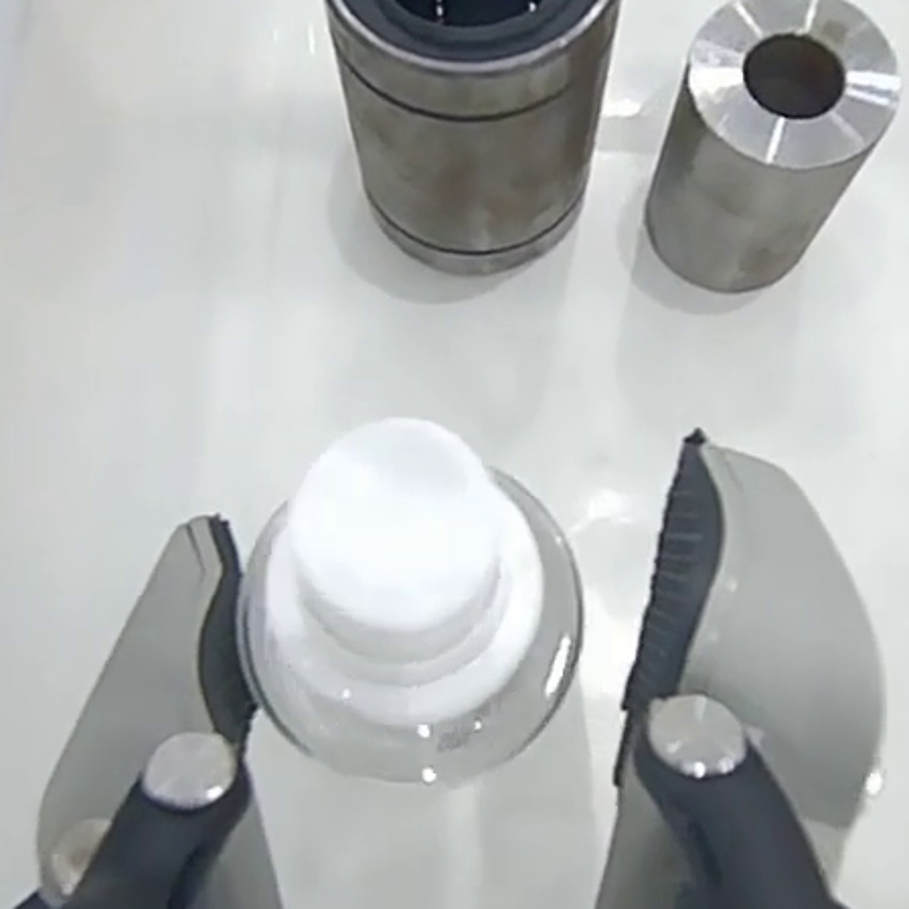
The z-distance from the camera to the dark linear bearing at <472, 71> is 152 mm.
Going straight from the steel bushing at <776, 140> to the dark linear bearing at <472, 71> covers 57 mm.
At its longest, the steel bushing at <776, 140> measures roughly 61 mm.
The span of the steel bushing at <776, 140> from edge to edge is 36 mm.
In camera coordinates, the steel bushing at <776, 140> has a depth of 169 mm.
